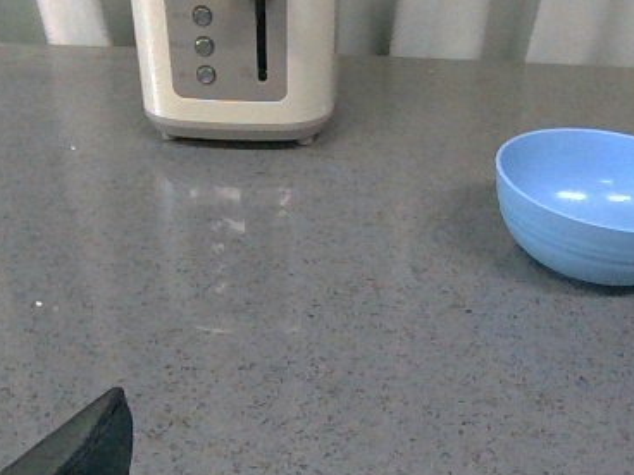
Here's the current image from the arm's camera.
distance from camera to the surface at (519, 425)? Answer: I'd say 29.3 centimeters.
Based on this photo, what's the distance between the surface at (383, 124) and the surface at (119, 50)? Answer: Approximately 34.7 centimeters.
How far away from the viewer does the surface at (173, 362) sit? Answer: Looks like 32.7 centimeters.
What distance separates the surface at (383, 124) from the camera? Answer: 60.4 centimeters, roughly.
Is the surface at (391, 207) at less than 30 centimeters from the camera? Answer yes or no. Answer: No.
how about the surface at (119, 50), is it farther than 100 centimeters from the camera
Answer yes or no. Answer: No.
